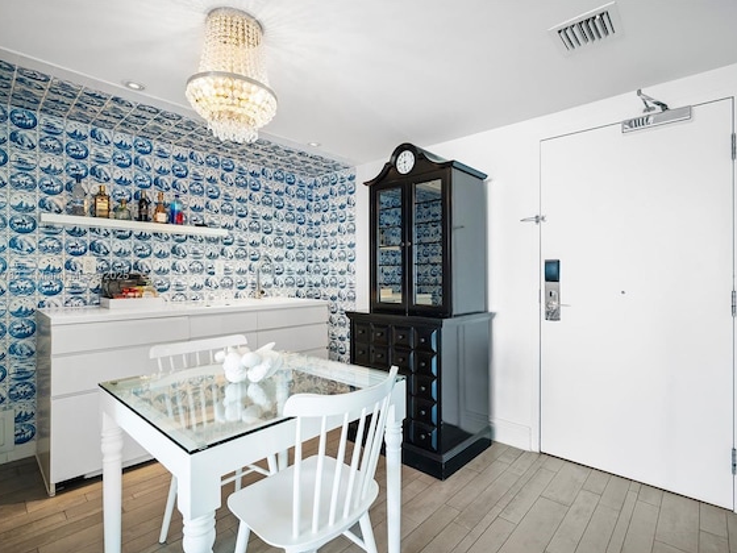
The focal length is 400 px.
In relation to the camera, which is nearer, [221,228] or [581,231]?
[581,231]

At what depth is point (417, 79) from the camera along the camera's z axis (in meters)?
2.34

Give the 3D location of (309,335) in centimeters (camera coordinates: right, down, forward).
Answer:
(-54, 55, 376)

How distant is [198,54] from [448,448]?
2707 mm

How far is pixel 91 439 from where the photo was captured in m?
2.48

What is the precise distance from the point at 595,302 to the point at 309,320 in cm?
237

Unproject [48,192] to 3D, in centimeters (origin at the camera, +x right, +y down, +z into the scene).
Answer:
(-221, -58, 284)

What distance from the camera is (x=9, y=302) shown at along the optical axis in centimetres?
273

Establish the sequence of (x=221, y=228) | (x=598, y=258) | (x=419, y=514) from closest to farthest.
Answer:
(x=419, y=514)
(x=598, y=258)
(x=221, y=228)

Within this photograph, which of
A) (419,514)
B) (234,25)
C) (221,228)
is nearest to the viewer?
(234,25)

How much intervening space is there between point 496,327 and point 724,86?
6.48 feet

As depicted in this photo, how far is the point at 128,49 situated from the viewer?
2.06 metres

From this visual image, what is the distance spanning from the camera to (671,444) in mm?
2294

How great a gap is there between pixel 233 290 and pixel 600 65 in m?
3.29

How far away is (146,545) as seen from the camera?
6.27ft

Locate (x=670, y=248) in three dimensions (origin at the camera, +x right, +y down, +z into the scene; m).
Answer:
(1.80, -0.17, 2.32)

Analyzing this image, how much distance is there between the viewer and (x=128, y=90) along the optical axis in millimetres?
2473

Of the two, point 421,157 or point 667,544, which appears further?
point 421,157

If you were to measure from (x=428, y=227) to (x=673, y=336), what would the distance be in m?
1.64

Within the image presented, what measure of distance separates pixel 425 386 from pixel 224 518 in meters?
1.36

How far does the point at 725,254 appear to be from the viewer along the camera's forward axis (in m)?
2.14

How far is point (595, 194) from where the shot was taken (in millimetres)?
2601

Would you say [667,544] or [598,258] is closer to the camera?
[667,544]
